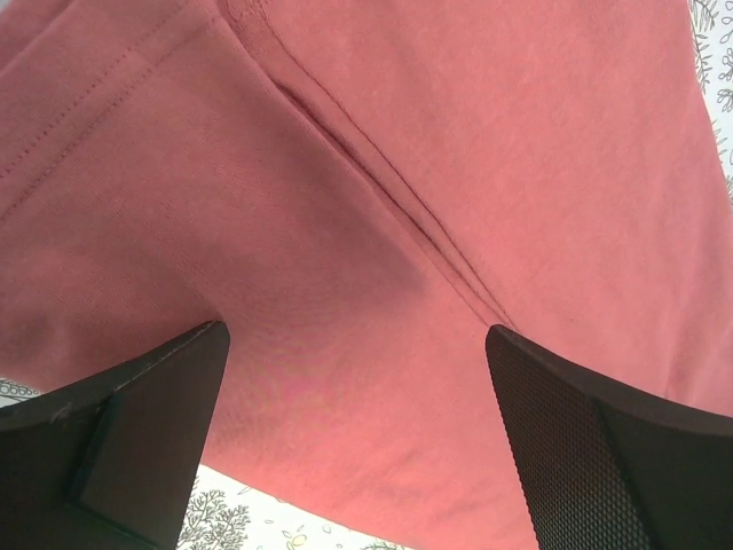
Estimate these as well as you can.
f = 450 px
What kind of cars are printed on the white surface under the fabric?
Not cars; it has plant drawings.
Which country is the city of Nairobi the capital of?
Kenya
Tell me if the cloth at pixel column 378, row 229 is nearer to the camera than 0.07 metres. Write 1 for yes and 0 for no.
0
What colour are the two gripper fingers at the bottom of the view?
The gripper fingers are black.
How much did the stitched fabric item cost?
The photo can't tell us what it cost.
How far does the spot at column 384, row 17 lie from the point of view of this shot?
approximately 0.135 metres
